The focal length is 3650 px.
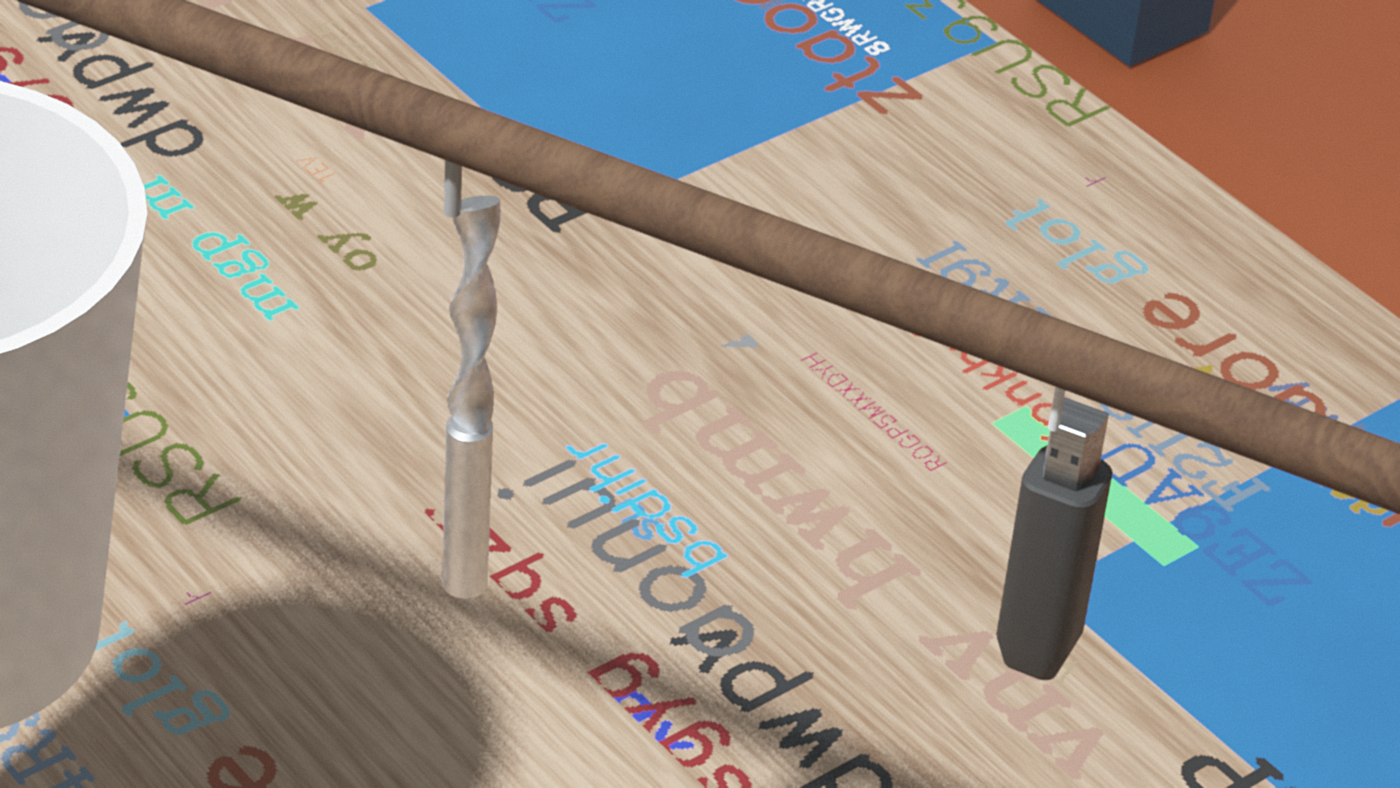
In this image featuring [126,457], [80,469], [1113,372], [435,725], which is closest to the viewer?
[1113,372]

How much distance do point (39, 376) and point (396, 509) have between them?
0.760ft

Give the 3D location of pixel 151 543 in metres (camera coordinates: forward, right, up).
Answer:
(0.824, -0.124, -0.034)

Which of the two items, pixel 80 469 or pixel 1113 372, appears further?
pixel 80 469

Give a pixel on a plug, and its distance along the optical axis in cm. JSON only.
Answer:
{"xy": [1055, 545], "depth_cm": 58.9}

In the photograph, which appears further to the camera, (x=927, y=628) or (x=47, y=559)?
(x=927, y=628)

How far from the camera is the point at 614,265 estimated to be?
910 mm

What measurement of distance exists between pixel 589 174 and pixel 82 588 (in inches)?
5.54

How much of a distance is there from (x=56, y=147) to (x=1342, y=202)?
1.582 metres

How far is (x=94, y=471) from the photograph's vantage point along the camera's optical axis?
64.5cm

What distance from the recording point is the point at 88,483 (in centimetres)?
64.5

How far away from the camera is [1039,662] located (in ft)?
1.987

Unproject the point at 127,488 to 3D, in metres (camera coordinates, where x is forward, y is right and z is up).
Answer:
(0.837, -0.131, -0.022)

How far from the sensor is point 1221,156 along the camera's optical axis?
2182 millimetres

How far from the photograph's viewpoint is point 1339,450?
1.803 ft

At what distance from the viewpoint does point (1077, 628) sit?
0.605 m

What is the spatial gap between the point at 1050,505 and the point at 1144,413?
0.030 metres

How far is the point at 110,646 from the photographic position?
2.619 feet
